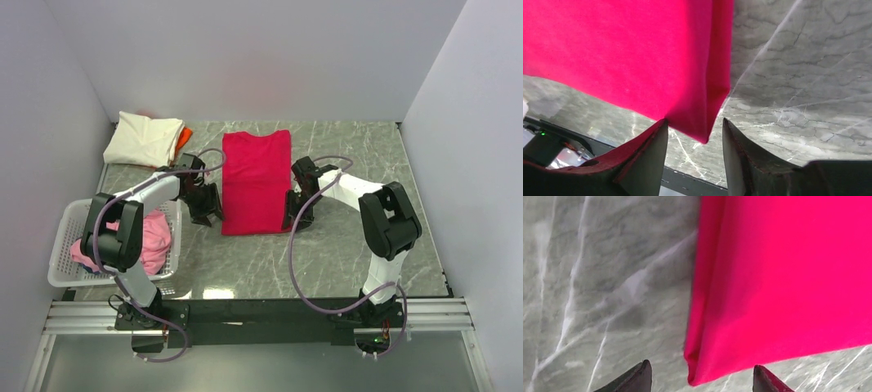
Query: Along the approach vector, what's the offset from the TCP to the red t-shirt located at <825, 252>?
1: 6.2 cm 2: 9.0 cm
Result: 1: 6.2 cm
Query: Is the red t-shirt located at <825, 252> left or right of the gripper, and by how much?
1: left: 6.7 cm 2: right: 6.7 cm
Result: 2: right: 6.7 cm
